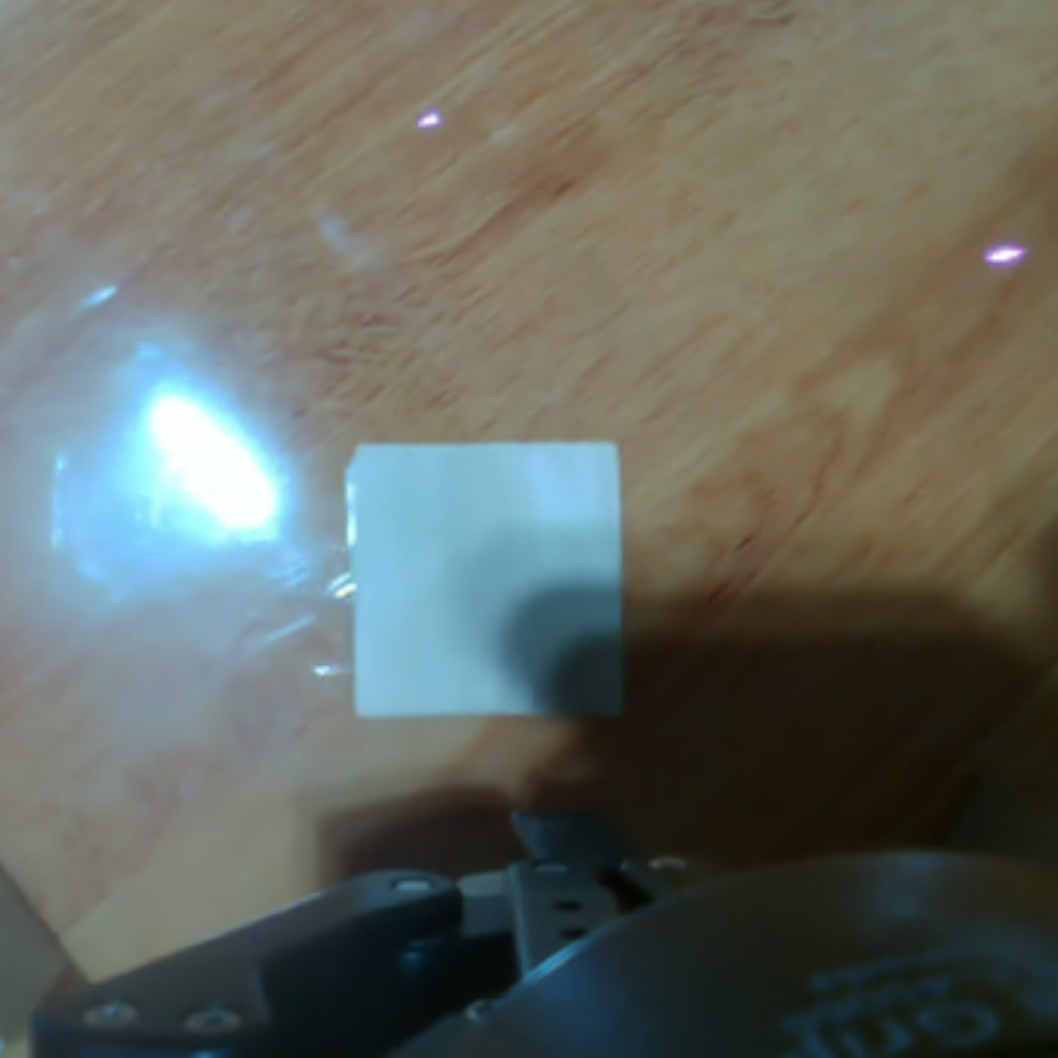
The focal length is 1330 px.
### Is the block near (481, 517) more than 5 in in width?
nope

